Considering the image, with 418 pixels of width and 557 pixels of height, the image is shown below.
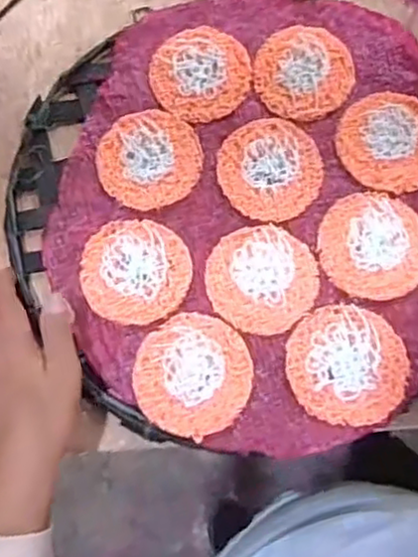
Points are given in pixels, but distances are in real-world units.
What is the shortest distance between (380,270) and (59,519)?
38.40 inches

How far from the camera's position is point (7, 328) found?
451 mm

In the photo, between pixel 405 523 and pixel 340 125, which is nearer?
pixel 405 523

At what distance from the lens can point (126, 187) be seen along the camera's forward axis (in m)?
0.51

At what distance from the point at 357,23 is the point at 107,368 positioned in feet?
1.10

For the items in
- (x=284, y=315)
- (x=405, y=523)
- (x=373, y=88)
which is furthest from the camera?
(x=373, y=88)

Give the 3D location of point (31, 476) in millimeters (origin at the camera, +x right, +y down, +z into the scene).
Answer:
(-102, 110, 401)

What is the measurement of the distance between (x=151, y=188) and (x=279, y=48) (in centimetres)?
15.7

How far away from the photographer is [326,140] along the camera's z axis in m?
0.52

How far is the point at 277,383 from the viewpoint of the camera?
47.5 centimetres

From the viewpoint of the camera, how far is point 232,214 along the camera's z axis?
1.658ft

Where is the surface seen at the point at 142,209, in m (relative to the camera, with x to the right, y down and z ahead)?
(-0.050, -0.054, 0.504)

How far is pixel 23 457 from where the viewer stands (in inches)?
15.84

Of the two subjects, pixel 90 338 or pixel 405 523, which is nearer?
pixel 405 523

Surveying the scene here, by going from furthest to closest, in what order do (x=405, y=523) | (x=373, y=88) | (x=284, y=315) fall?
1. (x=373, y=88)
2. (x=284, y=315)
3. (x=405, y=523)

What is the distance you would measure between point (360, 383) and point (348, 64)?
248 mm

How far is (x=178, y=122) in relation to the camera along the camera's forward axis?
1.708 ft

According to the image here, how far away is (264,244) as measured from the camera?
49.6 cm

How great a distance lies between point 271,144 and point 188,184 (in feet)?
0.24

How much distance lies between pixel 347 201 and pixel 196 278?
0.13 m

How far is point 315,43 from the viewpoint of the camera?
527 millimetres

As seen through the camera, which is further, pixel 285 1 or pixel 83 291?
pixel 285 1

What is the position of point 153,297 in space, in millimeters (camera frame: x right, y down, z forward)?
(-40, 11, 484)
